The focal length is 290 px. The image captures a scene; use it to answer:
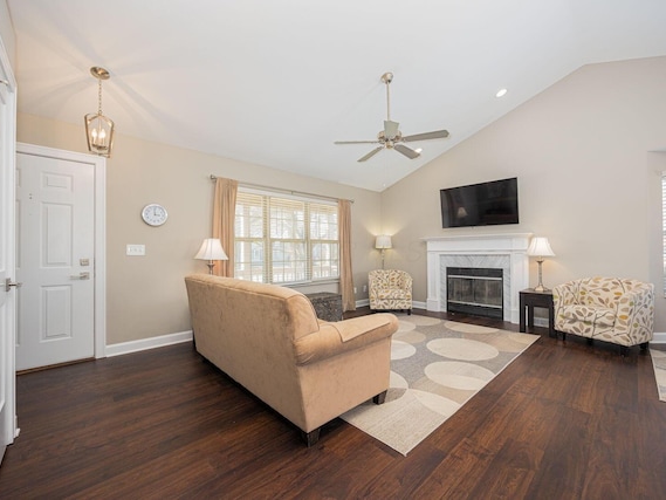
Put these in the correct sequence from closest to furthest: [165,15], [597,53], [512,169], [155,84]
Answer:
[165,15] → [155,84] → [597,53] → [512,169]

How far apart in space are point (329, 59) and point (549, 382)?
378cm

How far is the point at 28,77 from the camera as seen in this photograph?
279 centimetres

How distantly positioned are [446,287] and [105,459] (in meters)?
5.21

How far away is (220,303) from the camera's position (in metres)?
2.53

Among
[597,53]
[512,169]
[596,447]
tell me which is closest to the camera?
[596,447]

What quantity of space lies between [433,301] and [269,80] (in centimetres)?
458

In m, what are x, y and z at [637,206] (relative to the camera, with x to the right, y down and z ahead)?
(4.03, -0.57, 3.66)

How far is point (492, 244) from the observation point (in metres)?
4.88

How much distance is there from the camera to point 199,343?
3.22 metres

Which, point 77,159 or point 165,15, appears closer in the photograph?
point 165,15

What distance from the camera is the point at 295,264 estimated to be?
17.6ft

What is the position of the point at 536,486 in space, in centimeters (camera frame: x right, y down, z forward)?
(103, 119, 142)

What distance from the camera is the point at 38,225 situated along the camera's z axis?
3.17 metres

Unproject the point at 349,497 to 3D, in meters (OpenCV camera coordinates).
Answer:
(0.08, 1.19, 1.40)

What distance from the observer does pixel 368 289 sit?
6473 mm

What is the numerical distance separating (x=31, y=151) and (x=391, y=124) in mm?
3658

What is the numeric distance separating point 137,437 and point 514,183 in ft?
18.1

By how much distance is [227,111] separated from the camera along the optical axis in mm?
3603

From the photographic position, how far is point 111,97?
3.15 meters

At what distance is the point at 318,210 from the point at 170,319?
306 centimetres

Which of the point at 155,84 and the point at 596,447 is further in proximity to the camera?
the point at 155,84

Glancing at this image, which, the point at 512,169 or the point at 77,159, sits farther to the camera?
the point at 512,169
